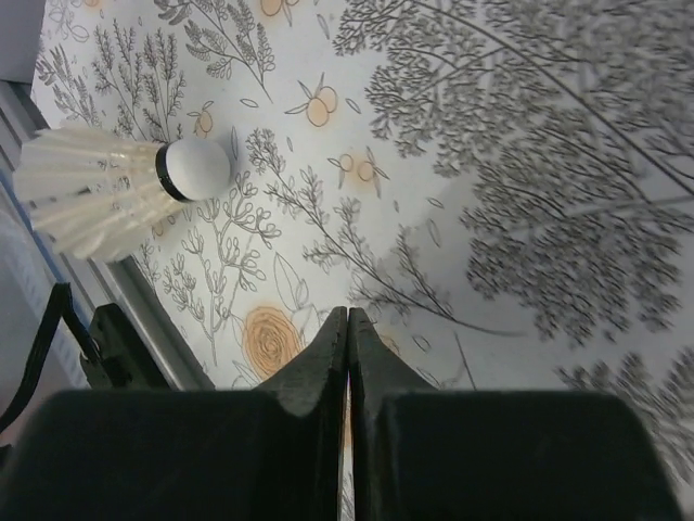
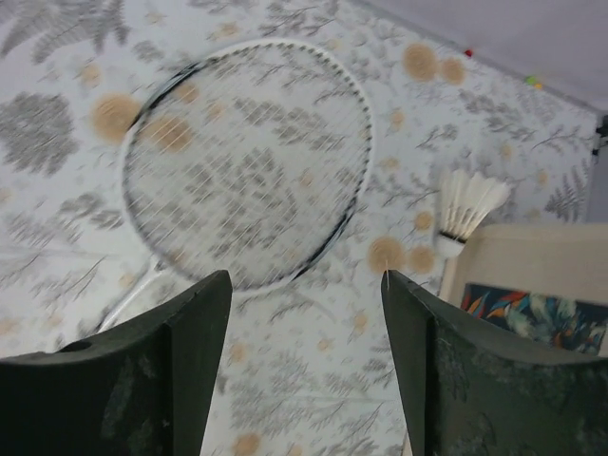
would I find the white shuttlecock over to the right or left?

right

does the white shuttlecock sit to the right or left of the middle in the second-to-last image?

left

